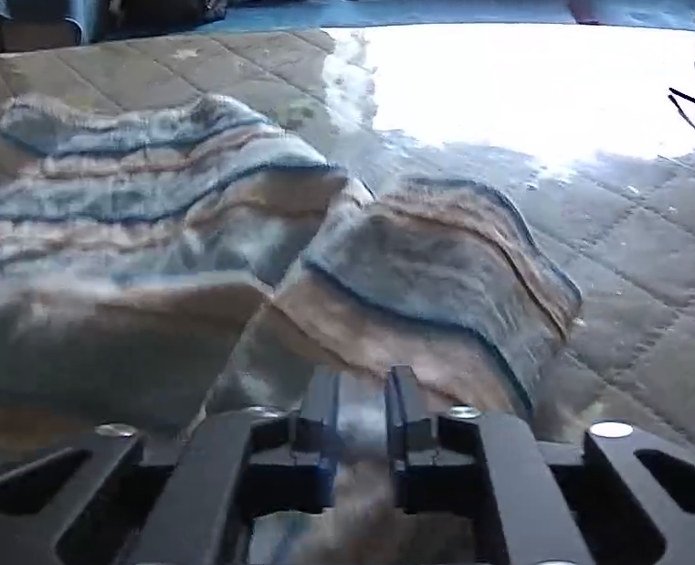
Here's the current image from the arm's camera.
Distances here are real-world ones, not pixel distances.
Distance of the spot at pixel 89,322 relative to the spot at pixel 404,266? Tell me briefly. ~10.1 centimetres
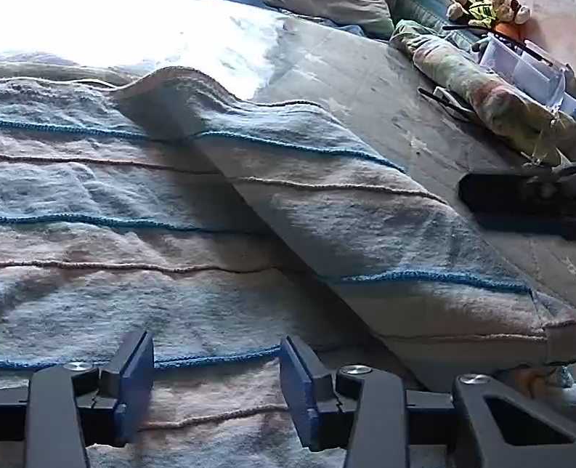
Distance of the spot at pixel 461,26 relative to the spot at pixel 464,407? Tell me briefly. ~220.6 centimetres
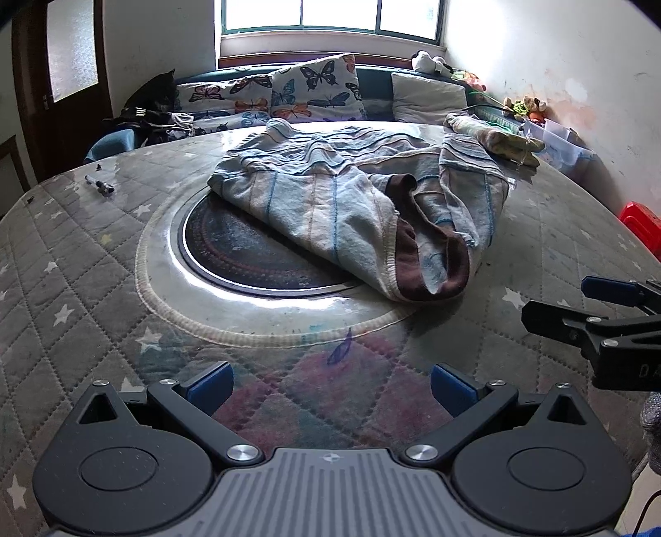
Distance of the spot at pixel 384,339 relative to the spot at pixel 182,159? Tell me briefly. ~42.1 centimetres
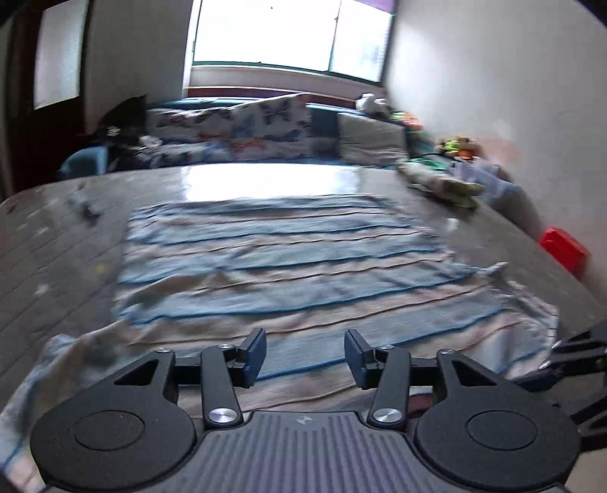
Distance of the spot at pixel 206,93 relative to the spot at pixel 380,101? Tell me briefly. ~149.0 centimetres
